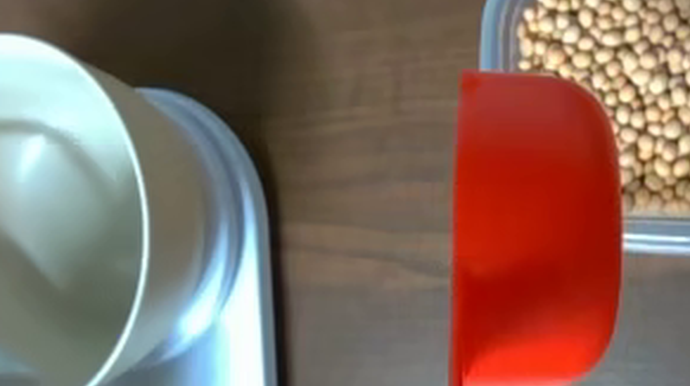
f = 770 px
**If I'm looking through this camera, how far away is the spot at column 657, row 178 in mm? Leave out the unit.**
271

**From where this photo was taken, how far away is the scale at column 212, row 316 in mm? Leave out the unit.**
391

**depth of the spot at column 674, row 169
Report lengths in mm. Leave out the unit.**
268

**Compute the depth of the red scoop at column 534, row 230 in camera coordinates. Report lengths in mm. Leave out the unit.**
100

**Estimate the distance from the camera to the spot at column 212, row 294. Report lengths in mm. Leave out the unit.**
382

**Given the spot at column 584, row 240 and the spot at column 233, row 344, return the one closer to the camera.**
spot at column 584, row 240

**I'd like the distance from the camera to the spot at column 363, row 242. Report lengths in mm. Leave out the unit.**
385

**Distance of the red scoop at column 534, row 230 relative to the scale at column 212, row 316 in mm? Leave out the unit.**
310

